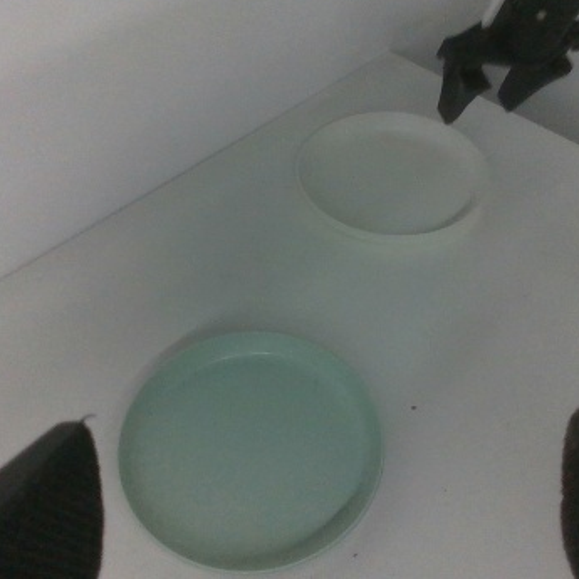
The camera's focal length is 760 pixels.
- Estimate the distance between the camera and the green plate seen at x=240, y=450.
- approx. 22.4 inches
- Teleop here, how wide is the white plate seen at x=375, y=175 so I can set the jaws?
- approx. 7.4 inches
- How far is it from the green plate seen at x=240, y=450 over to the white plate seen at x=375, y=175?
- approx. 12.9 inches
